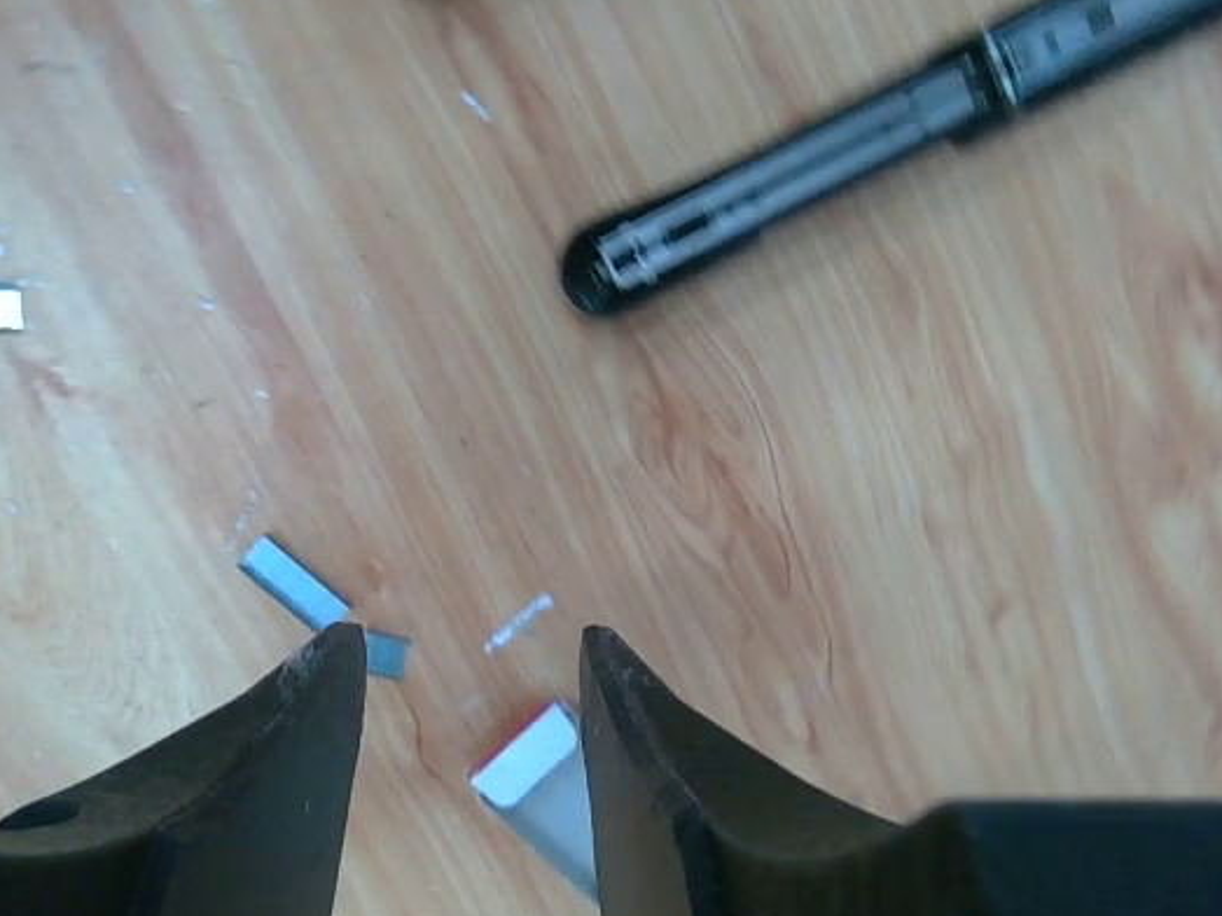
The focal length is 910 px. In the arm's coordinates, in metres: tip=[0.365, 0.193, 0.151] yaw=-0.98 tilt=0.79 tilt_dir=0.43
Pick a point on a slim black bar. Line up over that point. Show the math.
Slim black bar: at (1106, 19)
Spot straight below the gripper: (419, 553)
Gap right in the picture ≈ 0.197 m
Gap up in the picture ≈ 0.157 m
Picture right, in the arm's axes = (cos(yaw), sin(yaw)) = (cos(-0.98), sin(-0.98)) = (0.557, -0.830)
Picture up, in the arm's axes = (-sin(yaw), cos(yaw)) = (0.830, 0.557)
Move = gap right * picture right + gap up * picture up = 0.197 * (0.557, -0.830) + 0.157 * (0.830, 0.557) = (0.240, -0.076) m
Target = tip + move = (0.365, 0.193) + (0.240, -0.076) = (0.605, 0.117) m
Distance to move = sqrt(0.240^2 + (-0.076)^2) = 0.252 m
Already lined up (within 0.02 m)? 0.252 >= 0.02, so no
